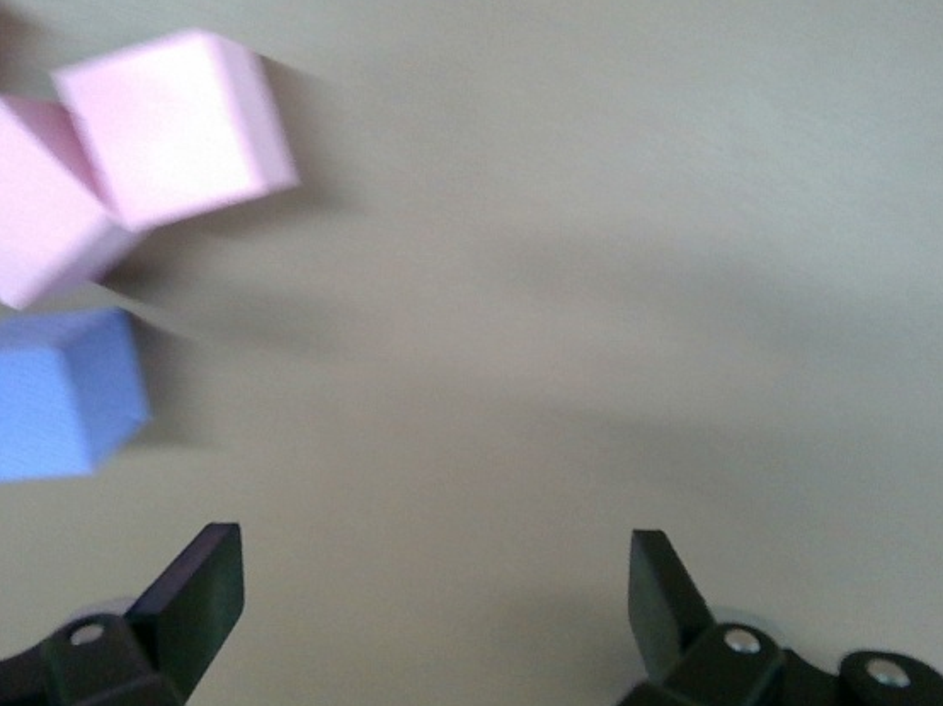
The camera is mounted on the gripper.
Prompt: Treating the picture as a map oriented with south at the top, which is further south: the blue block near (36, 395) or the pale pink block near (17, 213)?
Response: the pale pink block

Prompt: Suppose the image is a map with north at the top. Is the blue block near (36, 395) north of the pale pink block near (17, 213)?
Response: no

